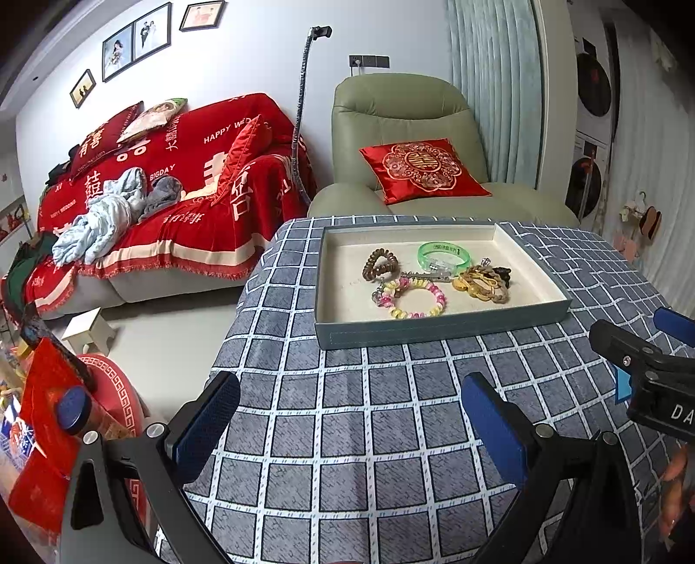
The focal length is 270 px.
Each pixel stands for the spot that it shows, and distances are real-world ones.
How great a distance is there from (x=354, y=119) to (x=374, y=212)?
2.250 ft

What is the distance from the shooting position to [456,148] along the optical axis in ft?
3.555

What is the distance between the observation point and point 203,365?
91.4cm

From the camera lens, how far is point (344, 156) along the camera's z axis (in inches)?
43.13

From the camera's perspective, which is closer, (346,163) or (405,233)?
(405,233)

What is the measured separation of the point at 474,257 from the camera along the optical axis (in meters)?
0.363

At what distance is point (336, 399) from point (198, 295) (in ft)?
4.265

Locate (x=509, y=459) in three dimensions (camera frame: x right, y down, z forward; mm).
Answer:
(50, 51, 62)

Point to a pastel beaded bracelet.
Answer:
[411, 297]

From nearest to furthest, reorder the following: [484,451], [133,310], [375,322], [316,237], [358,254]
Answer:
[484,451] → [375,322] → [358,254] → [316,237] → [133,310]

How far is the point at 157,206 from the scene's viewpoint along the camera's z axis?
1.034 m

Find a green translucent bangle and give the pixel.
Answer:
[442,257]

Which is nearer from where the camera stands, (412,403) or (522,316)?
(412,403)

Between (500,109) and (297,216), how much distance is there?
1.139m

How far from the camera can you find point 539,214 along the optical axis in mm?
724

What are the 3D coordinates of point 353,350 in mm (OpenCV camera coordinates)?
(3, 50, 249)

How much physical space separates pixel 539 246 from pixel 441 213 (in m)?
0.383

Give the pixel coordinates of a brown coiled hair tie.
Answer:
(380, 263)

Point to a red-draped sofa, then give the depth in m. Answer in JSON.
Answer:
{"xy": [199, 162], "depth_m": 1.181}

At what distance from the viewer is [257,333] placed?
0.267 meters

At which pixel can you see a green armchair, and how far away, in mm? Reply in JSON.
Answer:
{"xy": [403, 113], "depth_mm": 1053}

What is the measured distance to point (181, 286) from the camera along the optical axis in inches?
38.86

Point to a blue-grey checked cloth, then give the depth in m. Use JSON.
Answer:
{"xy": [391, 433], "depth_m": 0.180}
